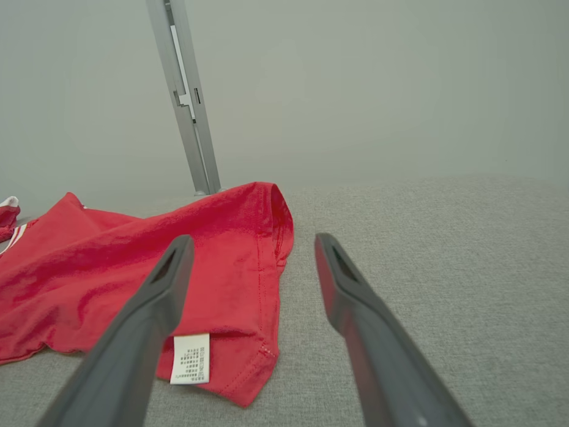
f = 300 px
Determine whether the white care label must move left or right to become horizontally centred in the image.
Right.

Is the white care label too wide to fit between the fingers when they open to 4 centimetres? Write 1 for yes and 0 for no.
0

